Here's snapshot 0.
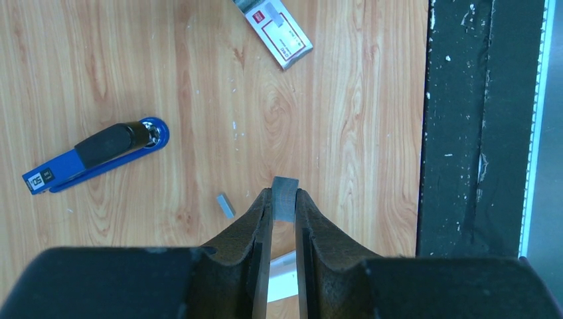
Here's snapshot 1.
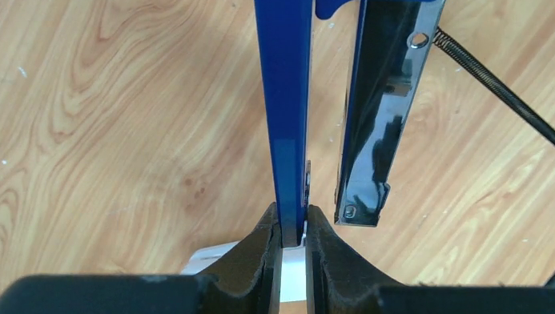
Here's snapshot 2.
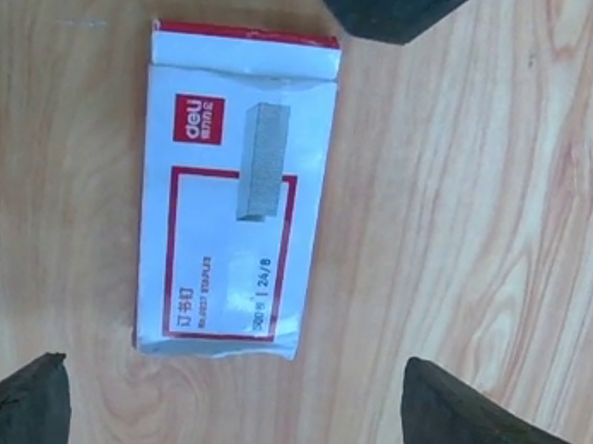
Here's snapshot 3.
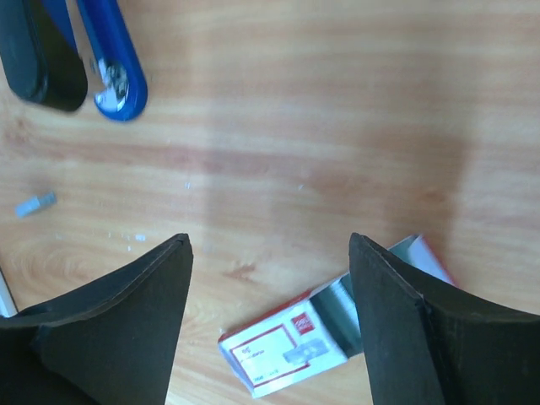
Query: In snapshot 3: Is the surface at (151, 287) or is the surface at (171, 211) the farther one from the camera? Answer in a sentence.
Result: The more distant is the surface at (171, 211).
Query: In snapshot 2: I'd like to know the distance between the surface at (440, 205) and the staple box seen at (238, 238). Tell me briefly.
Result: Roughly 5.0 cm in a straight line.
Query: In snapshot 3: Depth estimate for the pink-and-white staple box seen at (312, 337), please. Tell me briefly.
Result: About 18.9 cm.
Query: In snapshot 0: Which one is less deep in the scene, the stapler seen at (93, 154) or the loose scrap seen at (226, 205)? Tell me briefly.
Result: Looks like the stapler.
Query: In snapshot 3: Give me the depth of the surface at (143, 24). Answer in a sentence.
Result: The camera is 20.2 cm from the surface at (143, 24).
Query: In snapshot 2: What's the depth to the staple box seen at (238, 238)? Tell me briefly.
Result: Around 16.3 cm.
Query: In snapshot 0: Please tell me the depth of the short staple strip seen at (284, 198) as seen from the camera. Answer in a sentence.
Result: That's 14.3 cm.
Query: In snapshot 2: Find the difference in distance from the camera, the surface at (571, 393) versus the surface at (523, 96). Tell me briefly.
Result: About 3.5 cm further away.
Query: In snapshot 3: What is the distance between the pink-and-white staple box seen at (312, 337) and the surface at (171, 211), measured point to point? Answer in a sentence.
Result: I get 11.0 cm.
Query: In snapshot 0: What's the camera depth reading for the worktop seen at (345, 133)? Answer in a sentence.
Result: I'd estimate 32.3 cm.
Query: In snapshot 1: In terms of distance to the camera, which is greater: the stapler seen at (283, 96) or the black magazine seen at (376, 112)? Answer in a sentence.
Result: The black magazine, it's more distant.
